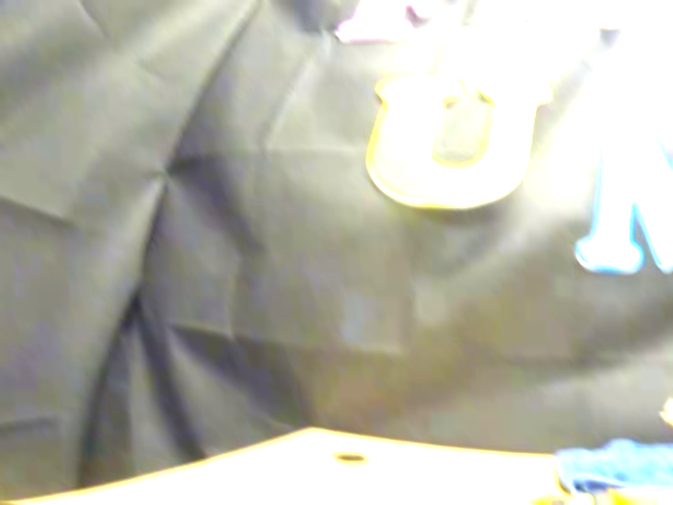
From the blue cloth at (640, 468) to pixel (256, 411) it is 27.1 in.
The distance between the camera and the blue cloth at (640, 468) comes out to 19.0 in.
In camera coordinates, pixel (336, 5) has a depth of 41.7 in.
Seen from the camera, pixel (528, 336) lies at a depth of 28.3 in.
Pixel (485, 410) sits 28.6 in from the camera.
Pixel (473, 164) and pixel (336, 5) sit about 26.1 in from each other.
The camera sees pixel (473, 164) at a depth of 31.9 in.
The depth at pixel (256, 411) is 34.1 in.
